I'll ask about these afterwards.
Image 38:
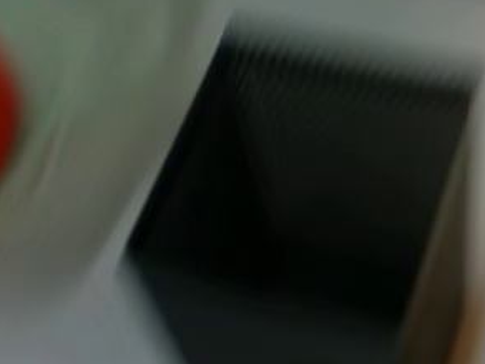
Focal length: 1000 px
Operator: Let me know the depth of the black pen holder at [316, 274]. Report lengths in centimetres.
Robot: Measured from the camera, the black pen holder at [316, 274] is 34.5 cm away.
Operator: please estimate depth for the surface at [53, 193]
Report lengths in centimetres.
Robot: The range from the camera to the surface at [53, 193] is 38.7 cm.
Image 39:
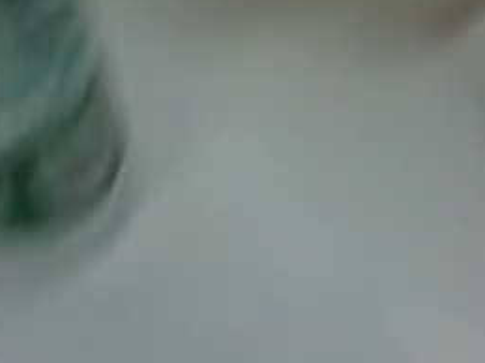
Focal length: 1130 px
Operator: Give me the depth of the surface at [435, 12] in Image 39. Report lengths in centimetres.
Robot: The photo places the surface at [435, 12] in Image 39 at a depth of 35.7 cm.
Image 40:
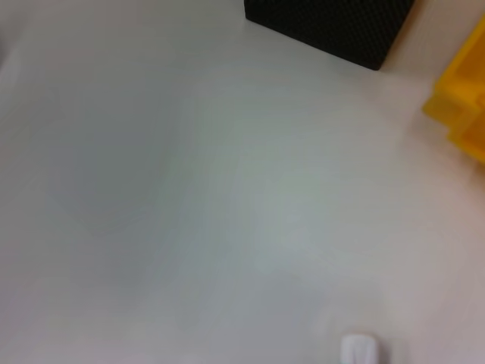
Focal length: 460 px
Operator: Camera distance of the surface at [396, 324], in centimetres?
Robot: The estimated depth of the surface at [396, 324] from the camera is 19.7 cm.
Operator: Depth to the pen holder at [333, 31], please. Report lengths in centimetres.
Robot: The camera is separated from the pen holder at [333, 31] by 20.6 cm.
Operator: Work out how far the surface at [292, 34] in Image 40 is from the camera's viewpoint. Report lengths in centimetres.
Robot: Relative to the camera, the surface at [292, 34] in Image 40 sits at a depth of 22.2 cm.
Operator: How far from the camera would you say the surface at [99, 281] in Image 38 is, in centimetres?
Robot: The z-distance from the camera to the surface at [99, 281] in Image 38 is 36.9 cm.
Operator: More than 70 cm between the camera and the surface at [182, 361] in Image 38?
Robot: No
